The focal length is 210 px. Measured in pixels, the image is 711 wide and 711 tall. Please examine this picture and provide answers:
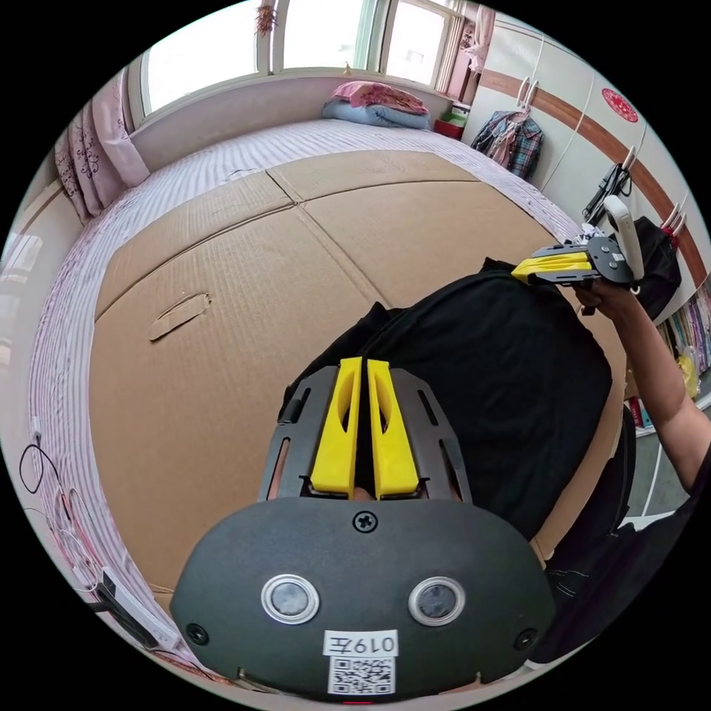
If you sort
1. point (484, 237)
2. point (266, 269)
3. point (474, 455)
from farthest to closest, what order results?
point (484, 237) > point (266, 269) > point (474, 455)

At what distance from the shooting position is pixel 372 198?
0.529 meters

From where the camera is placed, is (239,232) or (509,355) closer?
(509,355)

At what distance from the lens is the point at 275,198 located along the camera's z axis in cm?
50.4

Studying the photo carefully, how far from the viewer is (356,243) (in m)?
0.439

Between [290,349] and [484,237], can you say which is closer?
[290,349]

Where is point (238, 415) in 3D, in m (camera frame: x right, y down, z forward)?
(-0.187, 0.084, 0.288)

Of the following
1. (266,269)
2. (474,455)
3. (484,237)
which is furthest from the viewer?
(484,237)

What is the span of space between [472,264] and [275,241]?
49.0 centimetres

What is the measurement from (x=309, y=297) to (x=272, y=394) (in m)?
0.190

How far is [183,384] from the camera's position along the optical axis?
11.51 inches

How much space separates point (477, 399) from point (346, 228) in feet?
1.572

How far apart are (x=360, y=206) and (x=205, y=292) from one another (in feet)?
1.547

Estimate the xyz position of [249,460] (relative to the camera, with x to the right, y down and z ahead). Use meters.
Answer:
(-0.162, 0.147, 0.266)

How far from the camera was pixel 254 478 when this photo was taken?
0.258 meters

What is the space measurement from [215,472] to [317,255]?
0.455 metres

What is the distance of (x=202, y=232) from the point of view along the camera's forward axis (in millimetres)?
438

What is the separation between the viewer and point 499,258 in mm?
477

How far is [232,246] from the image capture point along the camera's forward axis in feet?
1.369

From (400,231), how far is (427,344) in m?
0.335

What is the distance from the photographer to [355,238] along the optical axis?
0.445 metres

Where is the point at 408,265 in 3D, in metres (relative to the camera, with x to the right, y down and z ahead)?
(0.112, -0.213, 0.424)
